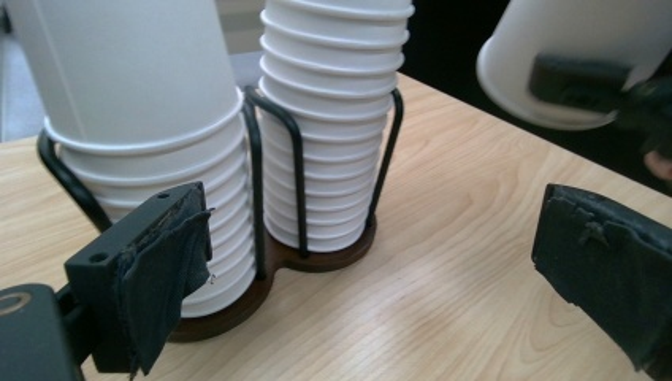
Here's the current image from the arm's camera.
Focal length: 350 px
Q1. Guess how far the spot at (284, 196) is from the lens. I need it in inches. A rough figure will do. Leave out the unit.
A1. 10

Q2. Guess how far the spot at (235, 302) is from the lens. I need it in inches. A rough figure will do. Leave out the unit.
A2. 9

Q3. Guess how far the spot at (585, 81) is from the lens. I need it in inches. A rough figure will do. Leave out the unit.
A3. 6

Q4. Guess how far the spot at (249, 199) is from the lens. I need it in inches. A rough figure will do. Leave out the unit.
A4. 8

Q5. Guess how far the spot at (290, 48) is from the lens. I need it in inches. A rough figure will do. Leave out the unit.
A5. 7

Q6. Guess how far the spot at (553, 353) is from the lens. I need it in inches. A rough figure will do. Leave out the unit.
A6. 9

